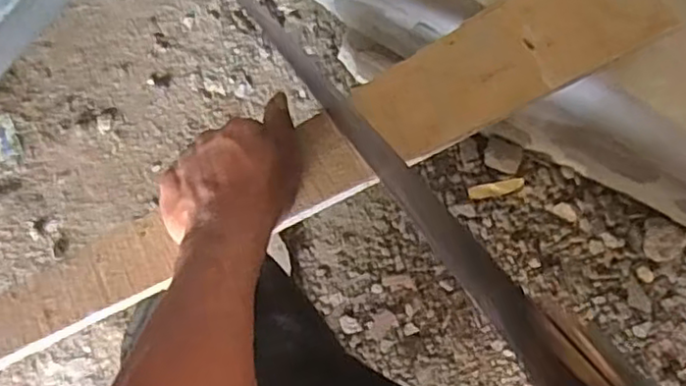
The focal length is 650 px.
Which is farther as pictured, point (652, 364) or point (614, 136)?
point (652, 364)

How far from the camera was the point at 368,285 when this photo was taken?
0.701 meters

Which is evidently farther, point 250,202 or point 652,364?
point 652,364

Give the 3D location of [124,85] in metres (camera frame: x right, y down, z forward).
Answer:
(-0.239, -0.116, 0.695)

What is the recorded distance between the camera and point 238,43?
2.334 feet

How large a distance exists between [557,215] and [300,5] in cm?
36.5

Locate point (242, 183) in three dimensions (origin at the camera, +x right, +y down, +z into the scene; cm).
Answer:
(-6.3, -0.6, 40.7)

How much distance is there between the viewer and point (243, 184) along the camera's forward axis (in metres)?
0.406

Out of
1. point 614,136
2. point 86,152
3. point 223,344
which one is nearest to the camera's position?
point 223,344

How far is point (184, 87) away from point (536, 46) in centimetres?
37.9

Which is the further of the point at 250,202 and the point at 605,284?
the point at 605,284

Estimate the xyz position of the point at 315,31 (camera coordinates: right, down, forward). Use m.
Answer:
(-0.031, -0.180, 0.722)

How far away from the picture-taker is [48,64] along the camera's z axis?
69.8 cm

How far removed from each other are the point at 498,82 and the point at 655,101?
0.436 ft

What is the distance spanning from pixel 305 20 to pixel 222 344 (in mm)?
495

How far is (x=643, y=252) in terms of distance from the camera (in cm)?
72.3

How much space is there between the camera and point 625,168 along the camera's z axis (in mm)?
619

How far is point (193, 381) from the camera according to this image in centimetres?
28.0

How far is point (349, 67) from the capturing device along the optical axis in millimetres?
728

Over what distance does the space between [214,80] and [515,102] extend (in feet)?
1.157

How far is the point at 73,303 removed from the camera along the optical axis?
0.425 meters

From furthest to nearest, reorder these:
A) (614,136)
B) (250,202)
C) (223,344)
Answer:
(614,136) > (250,202) > (223,344)

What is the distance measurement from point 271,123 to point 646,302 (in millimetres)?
490
